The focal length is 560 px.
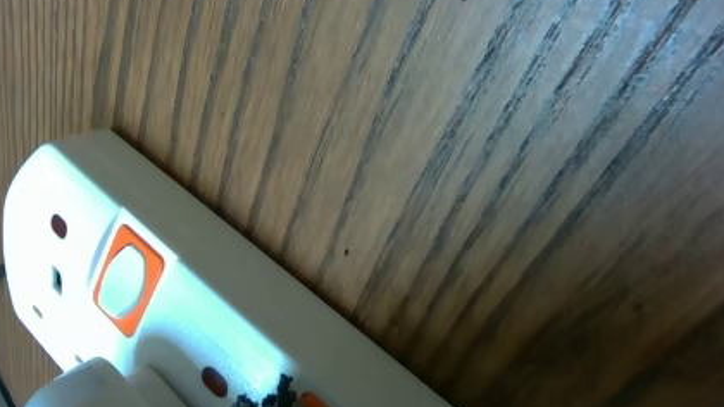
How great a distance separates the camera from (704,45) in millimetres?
70

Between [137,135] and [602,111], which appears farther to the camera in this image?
[137,135]

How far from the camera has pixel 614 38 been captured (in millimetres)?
75

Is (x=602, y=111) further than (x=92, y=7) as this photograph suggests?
No

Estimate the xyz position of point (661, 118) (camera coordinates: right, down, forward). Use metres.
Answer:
(0.036, -0.010, 0.075)

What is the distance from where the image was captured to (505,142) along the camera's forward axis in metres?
0.09

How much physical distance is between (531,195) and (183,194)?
3.08 inches

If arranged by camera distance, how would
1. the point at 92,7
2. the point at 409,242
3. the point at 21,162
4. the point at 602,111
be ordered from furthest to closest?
1. the point at 21,162
2. the point at 92,7
3. the point at 409,242
4. the point at 602,111

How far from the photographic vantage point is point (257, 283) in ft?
0.37

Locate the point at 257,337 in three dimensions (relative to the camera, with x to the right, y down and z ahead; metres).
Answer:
(-0.020, 0.025, 0.102)

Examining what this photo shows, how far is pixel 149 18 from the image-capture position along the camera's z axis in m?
0.12

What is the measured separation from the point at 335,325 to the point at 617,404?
49mm

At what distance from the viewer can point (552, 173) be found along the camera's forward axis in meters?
0.08

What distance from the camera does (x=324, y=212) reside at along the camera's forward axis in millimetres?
109

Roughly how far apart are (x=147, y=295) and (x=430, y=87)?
7.1 cm

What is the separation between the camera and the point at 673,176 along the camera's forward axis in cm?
7.6

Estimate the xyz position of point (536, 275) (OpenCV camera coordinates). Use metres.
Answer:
(0.026, 0.011, 0.089)

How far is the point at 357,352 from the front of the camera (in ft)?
0.35

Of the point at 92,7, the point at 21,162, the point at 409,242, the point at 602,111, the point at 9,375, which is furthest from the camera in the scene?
the point at 9,375

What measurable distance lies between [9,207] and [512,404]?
0.12 meters

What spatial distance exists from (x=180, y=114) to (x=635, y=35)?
90 millimetres

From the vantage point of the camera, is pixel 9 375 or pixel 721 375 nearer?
pixel 721 375

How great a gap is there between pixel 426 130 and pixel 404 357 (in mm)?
45
